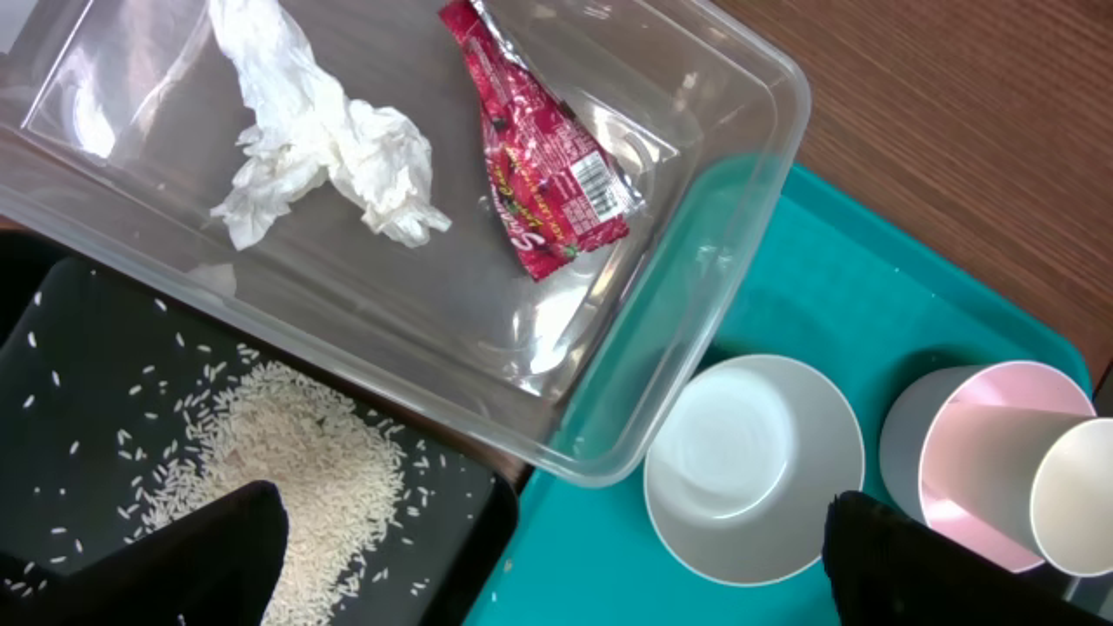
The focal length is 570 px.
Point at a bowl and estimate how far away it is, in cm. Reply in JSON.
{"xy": [755, 458], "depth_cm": 33.2}
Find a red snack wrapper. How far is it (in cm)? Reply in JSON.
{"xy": [562, 192], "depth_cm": 28.3}
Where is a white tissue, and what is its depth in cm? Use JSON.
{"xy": [322, 138], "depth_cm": 23.9}
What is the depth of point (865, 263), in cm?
34.0
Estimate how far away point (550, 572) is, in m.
0.321
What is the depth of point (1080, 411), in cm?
31.7
